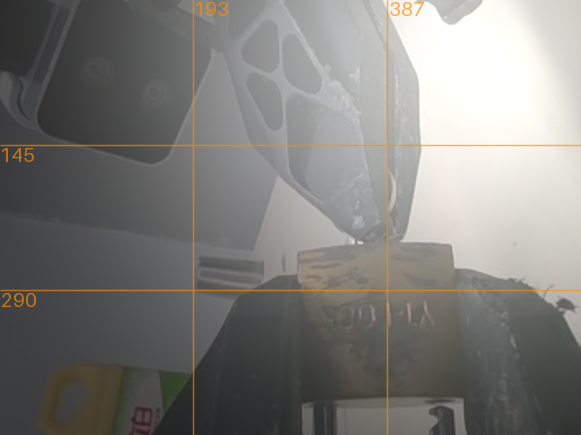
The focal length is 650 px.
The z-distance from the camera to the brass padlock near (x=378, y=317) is 9 cm.
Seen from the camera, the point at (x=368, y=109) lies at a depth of 10 cm.
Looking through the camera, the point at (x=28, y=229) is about 78 cm away.
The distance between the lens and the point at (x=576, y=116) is 21 cm.
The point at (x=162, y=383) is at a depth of 61 cm.
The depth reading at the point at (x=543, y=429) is 6 cm.
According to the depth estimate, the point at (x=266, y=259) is 73 cm from the camera.
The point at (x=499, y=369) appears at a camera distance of 8 cm.
